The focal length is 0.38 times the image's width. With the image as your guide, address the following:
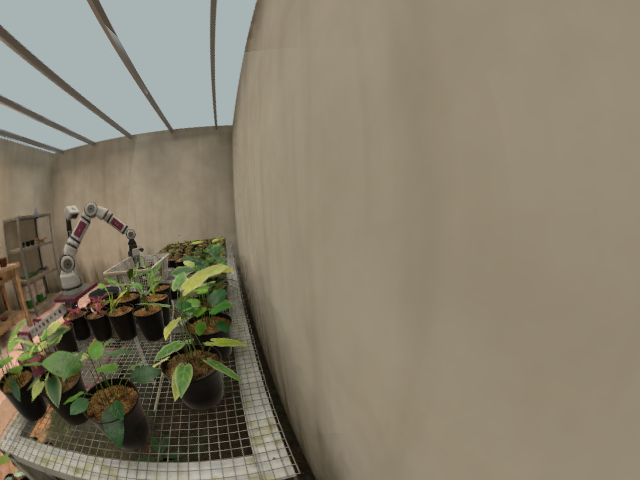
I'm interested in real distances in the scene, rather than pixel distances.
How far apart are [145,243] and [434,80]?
4.784 m

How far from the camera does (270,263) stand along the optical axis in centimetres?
92.5

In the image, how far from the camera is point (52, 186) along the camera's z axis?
265.2 centimetres

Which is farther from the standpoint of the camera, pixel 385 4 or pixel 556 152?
pixel 385 4

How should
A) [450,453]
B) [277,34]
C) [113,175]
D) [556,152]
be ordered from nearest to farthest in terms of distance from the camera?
[556,152]
[450,453]
[277,34]
[113,175]

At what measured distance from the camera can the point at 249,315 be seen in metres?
2.620

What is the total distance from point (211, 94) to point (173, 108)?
2.297ft

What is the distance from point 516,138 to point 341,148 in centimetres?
23.0

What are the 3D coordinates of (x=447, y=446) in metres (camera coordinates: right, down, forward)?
(0.121, 0.196, 0.152)

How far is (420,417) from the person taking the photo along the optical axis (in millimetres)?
193

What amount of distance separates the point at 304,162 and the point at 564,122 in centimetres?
41.6

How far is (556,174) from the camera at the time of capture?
8.3 centimetres

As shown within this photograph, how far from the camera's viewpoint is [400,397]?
226 mm

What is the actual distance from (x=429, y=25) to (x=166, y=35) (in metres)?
2.294

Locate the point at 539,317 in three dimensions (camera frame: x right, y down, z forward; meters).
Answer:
(0.127, 0.045, 0.097)

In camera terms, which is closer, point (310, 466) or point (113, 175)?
point (310, 466)

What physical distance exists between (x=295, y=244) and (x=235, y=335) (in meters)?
0.569

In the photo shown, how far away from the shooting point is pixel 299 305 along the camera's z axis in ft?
1.917

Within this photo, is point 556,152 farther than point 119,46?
No

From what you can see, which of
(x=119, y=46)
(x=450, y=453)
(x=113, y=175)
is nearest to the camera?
(x=450, y=453)

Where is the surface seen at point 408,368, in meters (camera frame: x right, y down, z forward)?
(0.090, 0.130, 0.215)

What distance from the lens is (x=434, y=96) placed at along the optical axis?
6.02 inches

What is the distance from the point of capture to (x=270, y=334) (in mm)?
1239
